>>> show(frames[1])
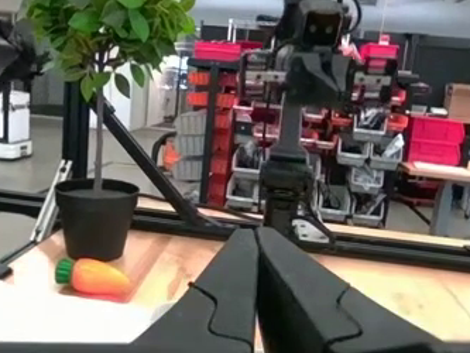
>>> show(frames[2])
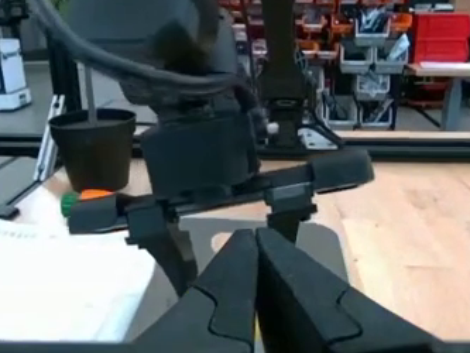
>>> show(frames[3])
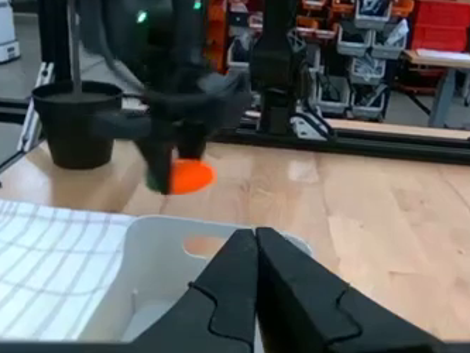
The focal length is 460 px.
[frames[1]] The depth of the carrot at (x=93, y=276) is 54 cm.
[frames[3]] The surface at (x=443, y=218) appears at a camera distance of 56 cm.
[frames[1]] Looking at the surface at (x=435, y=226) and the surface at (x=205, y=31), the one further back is the surface at (x=205, y=31).
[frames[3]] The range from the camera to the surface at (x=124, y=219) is 48 cm.
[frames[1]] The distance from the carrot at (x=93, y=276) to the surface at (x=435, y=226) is 234 cm.
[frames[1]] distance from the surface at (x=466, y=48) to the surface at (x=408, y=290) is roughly 373 cm
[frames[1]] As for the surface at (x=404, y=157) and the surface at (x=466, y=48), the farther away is the surface at (x=466, y=48).
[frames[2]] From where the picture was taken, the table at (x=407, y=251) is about 48 cm away.
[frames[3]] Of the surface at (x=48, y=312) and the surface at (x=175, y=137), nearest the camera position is the surface at (x=48, y=312).
